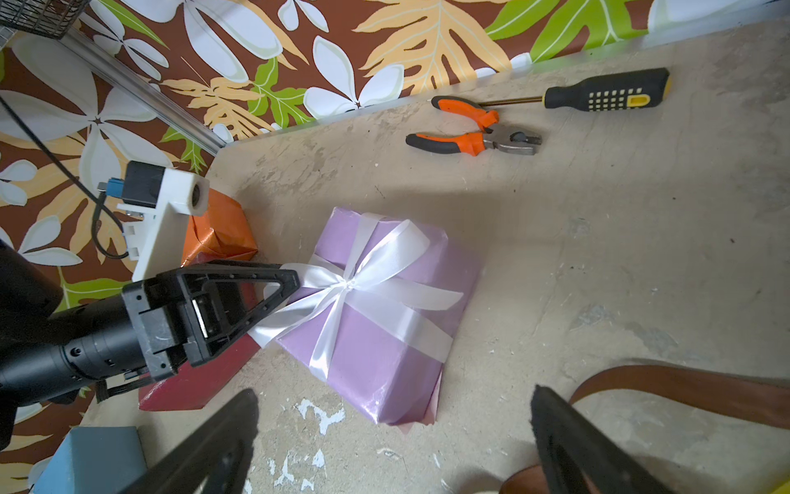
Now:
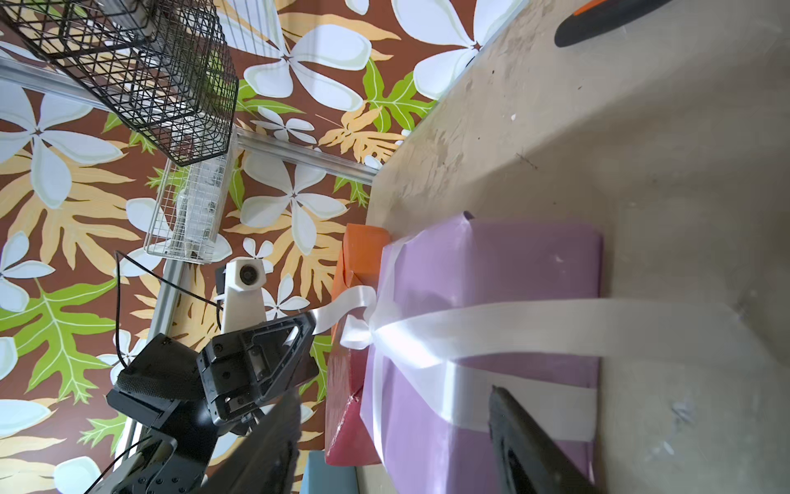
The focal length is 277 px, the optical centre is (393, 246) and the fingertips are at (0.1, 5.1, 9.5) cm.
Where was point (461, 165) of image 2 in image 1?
[334, 178]
